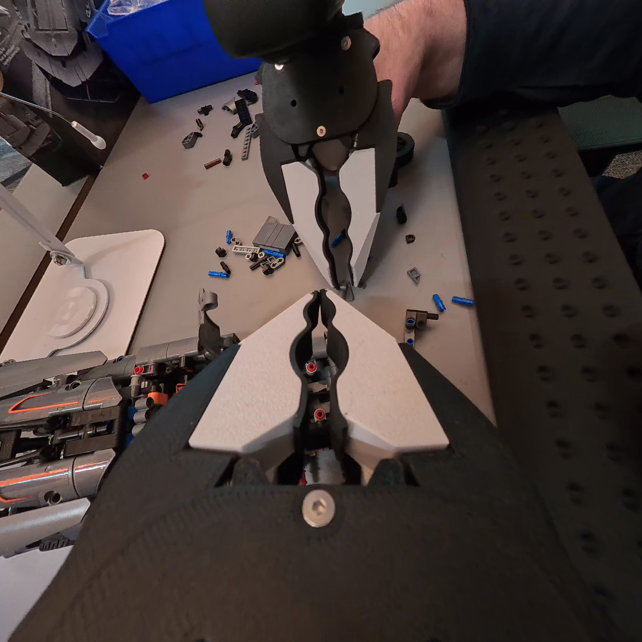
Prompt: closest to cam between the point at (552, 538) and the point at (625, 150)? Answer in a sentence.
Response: The nearer one is the point at (552, 538).

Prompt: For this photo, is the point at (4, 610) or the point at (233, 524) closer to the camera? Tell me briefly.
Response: Should be the point at (233, 524).

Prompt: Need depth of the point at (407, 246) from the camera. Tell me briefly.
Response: Maybe 253 millimetres.

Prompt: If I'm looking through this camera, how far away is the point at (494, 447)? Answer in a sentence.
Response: I'd estimate 63 millimetres.

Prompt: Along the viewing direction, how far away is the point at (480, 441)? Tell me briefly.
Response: Depth: 64 millimetres.

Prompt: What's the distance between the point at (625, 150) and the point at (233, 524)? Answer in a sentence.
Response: That's roughly 576 millimetres.

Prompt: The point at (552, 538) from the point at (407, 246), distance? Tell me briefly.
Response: Looks like 235 millimetres.

